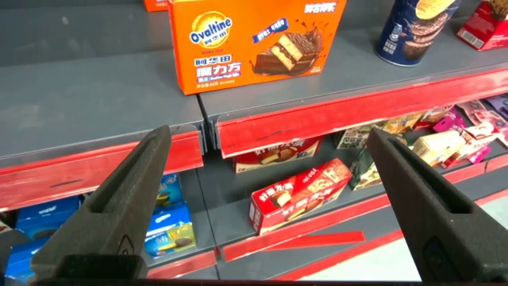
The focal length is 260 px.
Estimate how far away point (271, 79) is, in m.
0.298
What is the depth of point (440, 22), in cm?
30.1
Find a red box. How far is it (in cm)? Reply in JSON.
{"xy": [294, 197], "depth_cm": 53.9}
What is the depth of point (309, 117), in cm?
28.8
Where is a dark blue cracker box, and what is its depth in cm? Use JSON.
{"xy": [170, 238], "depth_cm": 49.5}
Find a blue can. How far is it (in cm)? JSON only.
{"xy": [418, 18], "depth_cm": 29.8}
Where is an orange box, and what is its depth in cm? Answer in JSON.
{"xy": [248, 42], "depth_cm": 25.3}
